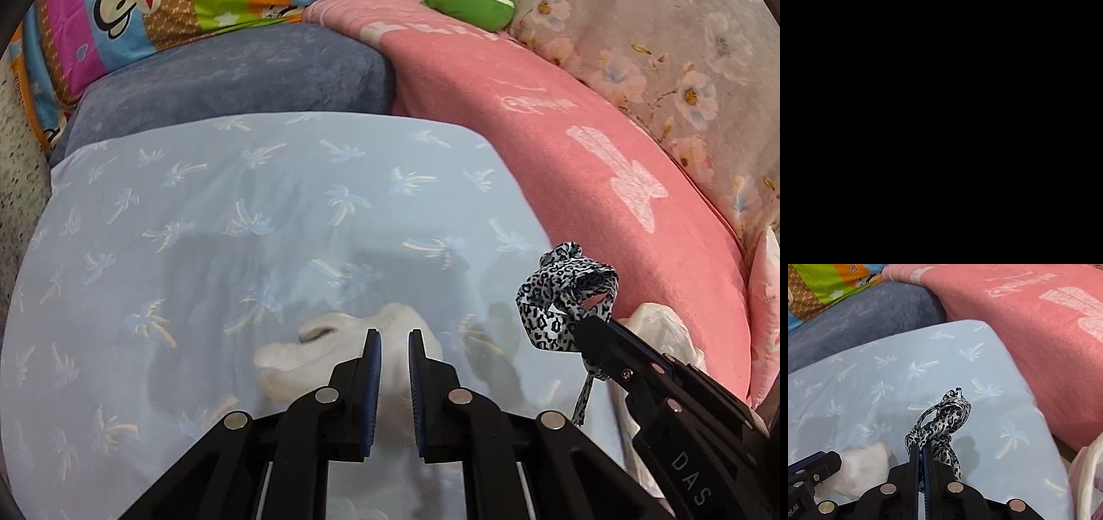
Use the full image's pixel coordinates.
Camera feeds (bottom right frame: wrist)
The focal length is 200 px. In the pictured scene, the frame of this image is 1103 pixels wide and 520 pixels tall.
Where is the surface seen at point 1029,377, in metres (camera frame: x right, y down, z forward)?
(0.188, -0.033, 0.411)

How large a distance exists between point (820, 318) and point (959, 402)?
2.792 feet

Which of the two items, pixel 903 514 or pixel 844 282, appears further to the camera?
pixel 844 282

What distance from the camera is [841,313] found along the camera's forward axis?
0.677 meters

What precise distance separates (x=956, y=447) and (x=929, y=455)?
126mm

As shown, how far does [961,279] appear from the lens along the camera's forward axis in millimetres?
487

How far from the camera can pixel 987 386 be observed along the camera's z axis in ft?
0.939

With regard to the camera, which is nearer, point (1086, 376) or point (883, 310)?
point (1086, 376)

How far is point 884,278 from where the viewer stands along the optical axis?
83.6 centimetres

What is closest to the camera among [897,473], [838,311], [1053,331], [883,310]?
[897,473]

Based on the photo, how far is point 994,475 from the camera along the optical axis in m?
0.199

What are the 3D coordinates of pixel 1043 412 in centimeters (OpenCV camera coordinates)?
(22.0, 4.2, 40.0)

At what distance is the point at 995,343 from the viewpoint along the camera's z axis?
354mm

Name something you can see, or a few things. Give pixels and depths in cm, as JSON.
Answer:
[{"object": "pink blanket", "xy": [1063, 332], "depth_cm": 28.8}, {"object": "leopard-print fabric strip", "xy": [945, 418], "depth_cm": 13.8}]

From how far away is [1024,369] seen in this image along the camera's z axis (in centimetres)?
41.5

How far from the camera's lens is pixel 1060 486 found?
175 mm

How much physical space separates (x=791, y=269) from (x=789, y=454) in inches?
30.70

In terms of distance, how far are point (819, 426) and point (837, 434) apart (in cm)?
5.4
